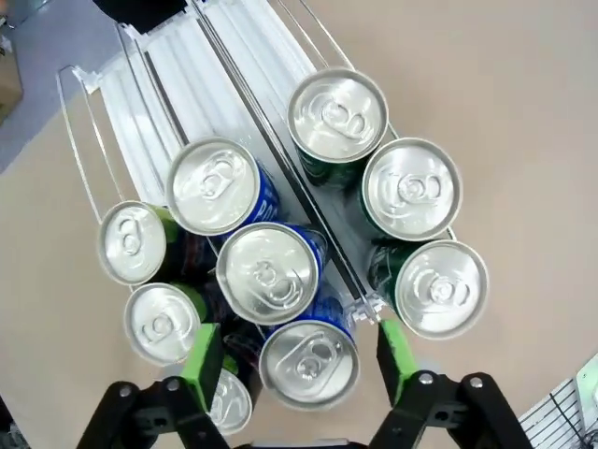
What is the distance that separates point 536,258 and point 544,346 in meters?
0.103

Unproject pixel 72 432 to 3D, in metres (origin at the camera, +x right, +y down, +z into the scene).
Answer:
(-0.313, 0.281, 0.319)

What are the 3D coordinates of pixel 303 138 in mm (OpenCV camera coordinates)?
(1, -45, 167)

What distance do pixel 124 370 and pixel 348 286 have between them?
0.864 ft

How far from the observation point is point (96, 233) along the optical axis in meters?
0.320

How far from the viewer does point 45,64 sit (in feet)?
1.099

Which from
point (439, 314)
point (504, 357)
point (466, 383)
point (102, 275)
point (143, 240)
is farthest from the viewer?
point (102, 275)

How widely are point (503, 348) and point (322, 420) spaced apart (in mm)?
202

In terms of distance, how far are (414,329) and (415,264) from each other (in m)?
0.034

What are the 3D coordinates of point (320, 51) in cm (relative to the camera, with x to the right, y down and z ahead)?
(2.0, -17.5, 30.6)

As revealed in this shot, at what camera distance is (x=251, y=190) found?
16.7 cm

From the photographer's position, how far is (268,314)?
0.163m

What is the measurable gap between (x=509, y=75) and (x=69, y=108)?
517 mm

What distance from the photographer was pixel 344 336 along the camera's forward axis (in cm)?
16.0

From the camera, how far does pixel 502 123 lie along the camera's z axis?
0.295m

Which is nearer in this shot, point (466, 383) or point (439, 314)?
point (466, 383)

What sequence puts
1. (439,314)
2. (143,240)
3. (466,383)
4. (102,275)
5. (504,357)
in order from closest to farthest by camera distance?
(466,383)
(439,314)
(143,240)
(504,357)
(102,275)

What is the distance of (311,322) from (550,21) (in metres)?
0.472

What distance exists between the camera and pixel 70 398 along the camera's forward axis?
320mm

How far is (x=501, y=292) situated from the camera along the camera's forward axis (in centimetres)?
29.3

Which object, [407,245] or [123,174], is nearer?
[407,245]

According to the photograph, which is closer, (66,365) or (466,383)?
(466,383)

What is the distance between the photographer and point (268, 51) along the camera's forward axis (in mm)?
304
